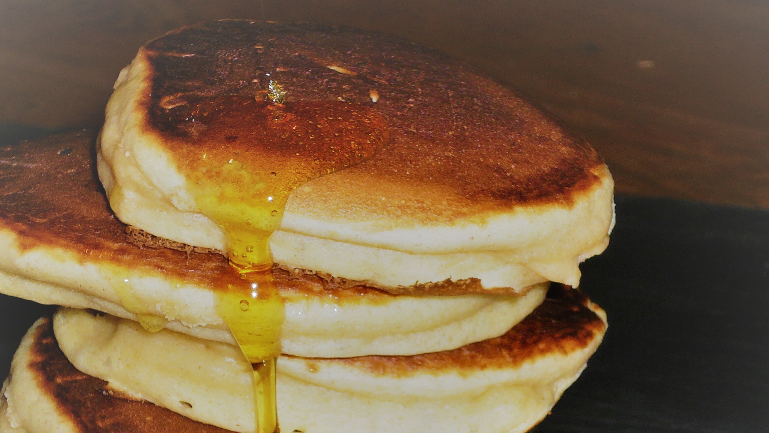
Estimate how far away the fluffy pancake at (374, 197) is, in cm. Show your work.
Edge pixels: (108, 100), (613, 214)
Physical size ≈ 11.0 cm
Apparent size = √((613 - 108)² + (214 - 100)²) = 518 px
Focal length ≈ 2350 px
Distance from the camera = focal length × physical size / apparent size = 2350 × 11.0 / 518 = 49.9 cm
